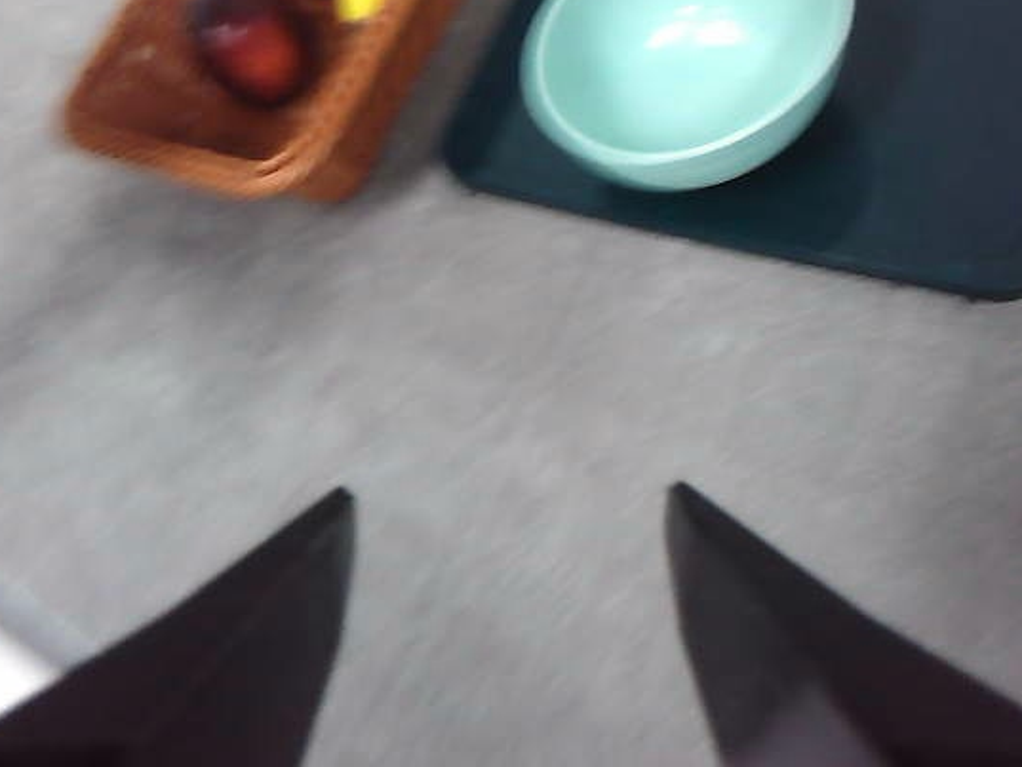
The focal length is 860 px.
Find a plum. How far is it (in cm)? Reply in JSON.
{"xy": [252, 42], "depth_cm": 43.6}
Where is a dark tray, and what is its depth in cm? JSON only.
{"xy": [941, 172], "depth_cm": 31.9}
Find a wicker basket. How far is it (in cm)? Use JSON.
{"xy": [141, 105], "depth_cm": 48.4}
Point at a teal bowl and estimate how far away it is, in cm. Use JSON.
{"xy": [684, 52], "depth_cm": 37.7}
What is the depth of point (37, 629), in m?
0.40
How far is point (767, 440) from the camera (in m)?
0.31
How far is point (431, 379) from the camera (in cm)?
37.1
